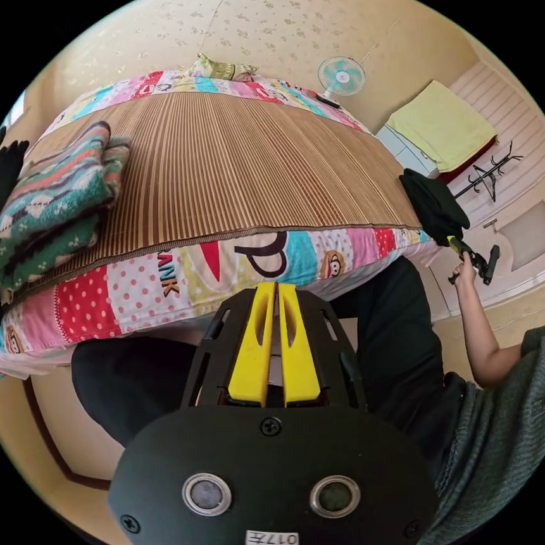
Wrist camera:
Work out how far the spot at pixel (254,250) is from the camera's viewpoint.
It's about 35.0 centimetres away.

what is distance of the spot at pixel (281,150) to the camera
It's 55.2 centimetres away.

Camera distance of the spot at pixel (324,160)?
Depth: 62.2 centimetres.

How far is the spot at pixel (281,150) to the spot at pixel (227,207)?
Around 36.8 centimetres.

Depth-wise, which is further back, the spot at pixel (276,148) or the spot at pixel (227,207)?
I think the spot at pixel (276,148).

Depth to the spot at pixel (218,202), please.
Maybe 36.7 centimetres.

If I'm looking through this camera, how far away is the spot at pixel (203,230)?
Maybe 32.8 centimetres.

